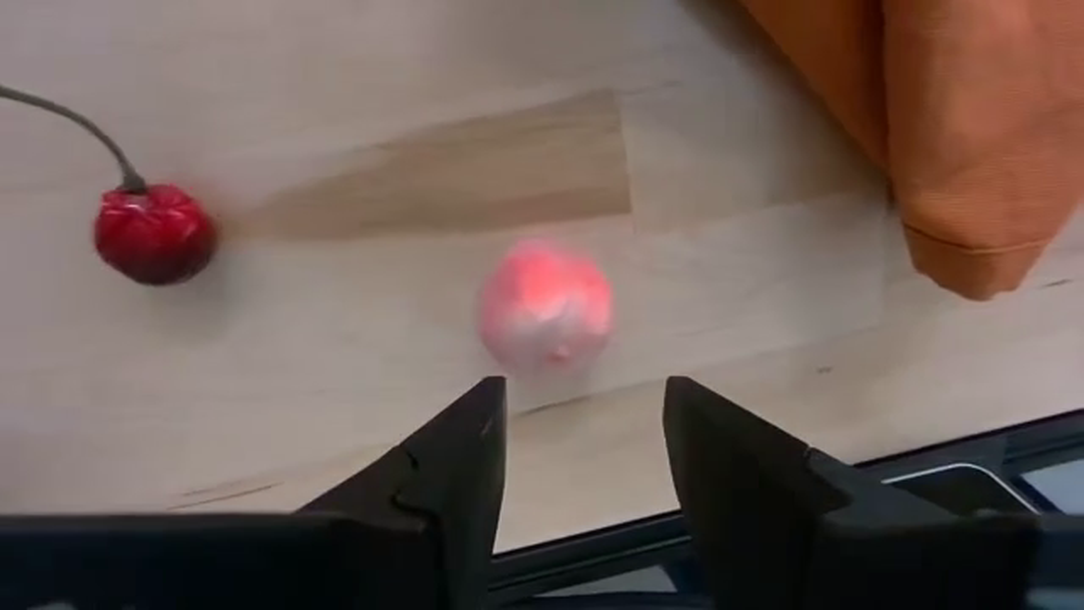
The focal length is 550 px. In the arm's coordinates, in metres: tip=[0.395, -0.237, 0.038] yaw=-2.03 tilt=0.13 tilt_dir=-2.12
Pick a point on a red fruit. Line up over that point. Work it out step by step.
Red fruit: at (156, 238)
Going straight down, the gripper lands at: (559, 317)
Gap right in the image ≈ -0.092 m
Gap up in the image ≈ 0.029 m
Image right, in the arm's axes = (cos(yaw), sin(yaw)) = (cos(-2.03), sin(-2.03)) = (-0.443, -0.896)
Image up, in the arm's axes = (-sin(yaw), cos(yaw)) = (0.896, -0.443)
Move = gap right × image right + gap up × image up = -0.092 × (-0.443, -0.896) + 0.029 × (0.896, -0.443) = (0.067, 0.070) m
Target = tip + move = (0.395, -0.237) + (0.067, 0.070) = (0.462, -0.167) m
Length of the move = √(0.067² + 0.070²) = 0.097 m
Lined up to begin with (within 0.02 m)? 0.097 ≥ 0.02, so no
